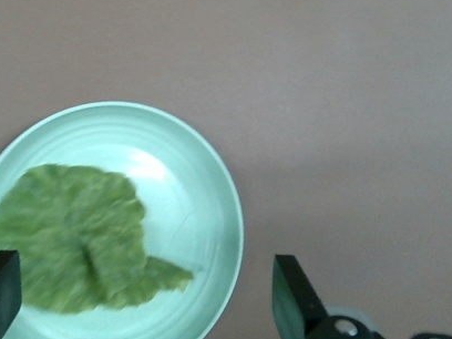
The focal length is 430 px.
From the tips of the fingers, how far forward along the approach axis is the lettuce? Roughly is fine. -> ~5 inches
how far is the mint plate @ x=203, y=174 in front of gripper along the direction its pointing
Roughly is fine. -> ~7 inches
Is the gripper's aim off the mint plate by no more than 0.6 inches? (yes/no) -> no
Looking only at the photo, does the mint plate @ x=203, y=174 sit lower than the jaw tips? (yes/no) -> no
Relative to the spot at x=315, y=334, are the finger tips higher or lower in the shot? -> higher
